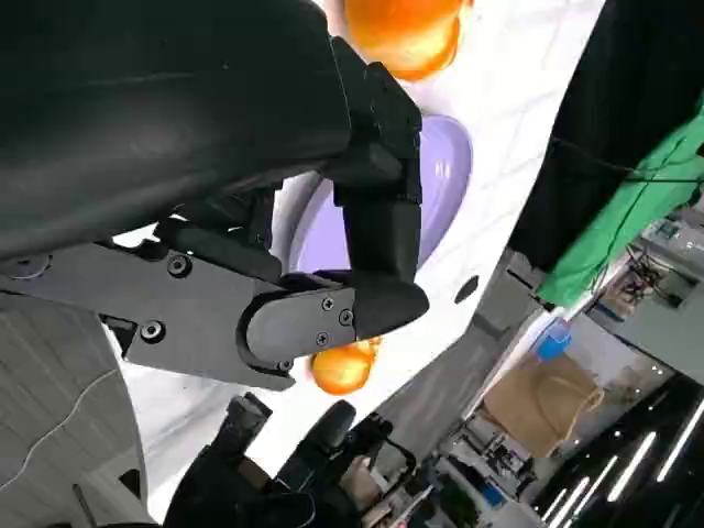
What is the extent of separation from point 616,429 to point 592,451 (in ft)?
1.084

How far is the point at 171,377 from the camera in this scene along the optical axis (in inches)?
12.35

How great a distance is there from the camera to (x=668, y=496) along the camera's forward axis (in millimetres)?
3528

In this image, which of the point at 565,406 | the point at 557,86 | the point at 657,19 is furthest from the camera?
the point at 565,406

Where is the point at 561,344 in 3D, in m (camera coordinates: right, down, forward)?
(0.606, 0.237, 1.283)

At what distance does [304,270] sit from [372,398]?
17.20 inches

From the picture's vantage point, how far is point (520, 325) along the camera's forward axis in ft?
3.825

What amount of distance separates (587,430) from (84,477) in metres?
4.435

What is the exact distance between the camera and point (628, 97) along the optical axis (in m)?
0.655

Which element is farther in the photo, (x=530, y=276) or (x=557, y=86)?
(x=530, y=276)

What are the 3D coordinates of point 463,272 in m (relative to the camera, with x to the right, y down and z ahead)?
(0.157, 0.010, 0.644)

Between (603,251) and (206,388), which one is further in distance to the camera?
(603,251)

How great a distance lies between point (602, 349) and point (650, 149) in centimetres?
549.0

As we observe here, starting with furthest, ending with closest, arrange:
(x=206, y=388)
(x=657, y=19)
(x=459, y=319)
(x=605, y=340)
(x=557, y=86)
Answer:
(x=605, y=340)
(x=459, y=319)
(x=657, y=19)
(x=557, y=86)
(x=206, y=388)

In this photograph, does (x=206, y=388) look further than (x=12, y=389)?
No

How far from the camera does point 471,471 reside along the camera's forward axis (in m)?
4.115

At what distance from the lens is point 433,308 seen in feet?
2.135

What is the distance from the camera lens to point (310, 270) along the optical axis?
0.355 m

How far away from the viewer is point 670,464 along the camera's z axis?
3.617 meters

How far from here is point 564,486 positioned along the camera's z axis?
3.949 metres

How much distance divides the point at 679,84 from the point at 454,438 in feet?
13.729

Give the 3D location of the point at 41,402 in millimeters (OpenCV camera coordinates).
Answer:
(-809, 350, 1095)

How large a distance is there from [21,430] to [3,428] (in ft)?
0.155
